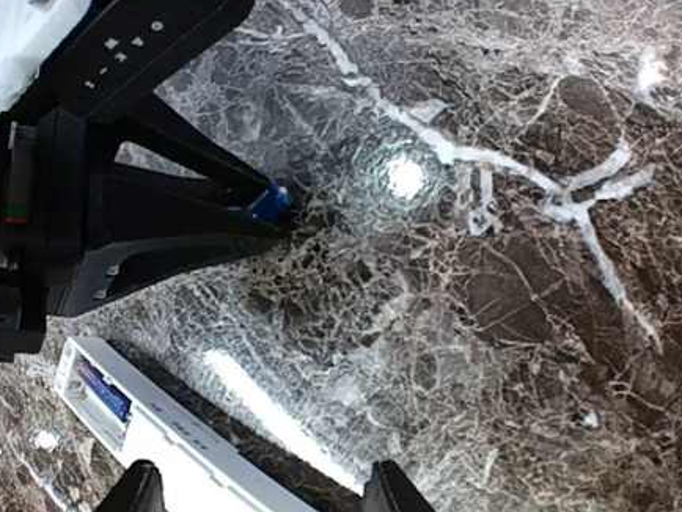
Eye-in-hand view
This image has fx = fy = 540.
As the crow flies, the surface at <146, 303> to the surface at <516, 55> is 18 centimeters.
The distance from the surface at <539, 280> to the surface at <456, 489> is 7 centimeters.
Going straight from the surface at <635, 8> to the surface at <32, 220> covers 19 centimeters.
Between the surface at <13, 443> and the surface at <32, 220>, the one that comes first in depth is the surface at <32, 220>.
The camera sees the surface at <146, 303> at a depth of 23 centimeters.
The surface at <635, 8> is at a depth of 14 centimeters.
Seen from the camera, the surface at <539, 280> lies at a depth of 15 centimeters.
